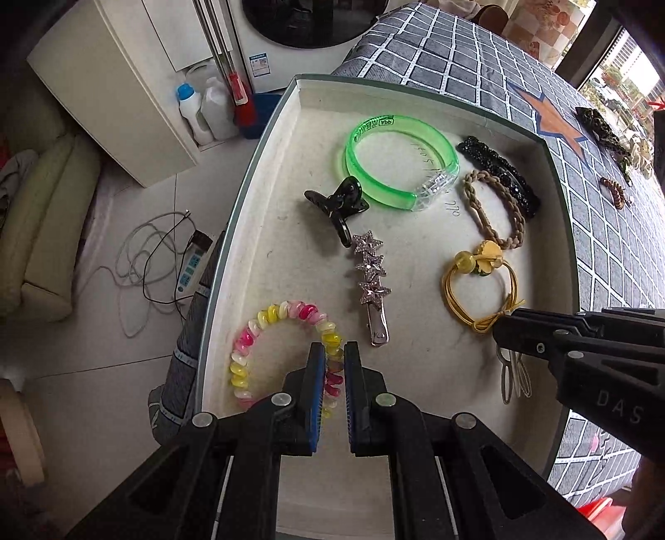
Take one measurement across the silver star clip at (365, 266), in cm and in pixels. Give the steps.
Actual size ≈ 1.4 cm
Edge pixels: (355, 268), (381, 264)
Size in pixels = sqrt((381 - 355)^2 + (268 - 264)^2) = 26 px
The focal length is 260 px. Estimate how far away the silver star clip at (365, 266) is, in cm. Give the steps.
Depth = focal length * actual size / size in pixels = 260 * 1.4 / 26 = 14.0 cm
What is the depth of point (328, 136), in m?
0.17
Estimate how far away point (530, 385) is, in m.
0.13
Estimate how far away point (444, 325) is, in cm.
13.7
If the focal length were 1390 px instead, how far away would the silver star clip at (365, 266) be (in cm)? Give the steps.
Depth = focal length * actual size / size in pixels = 1390 * 1.4 / 26 = 74.8 cm
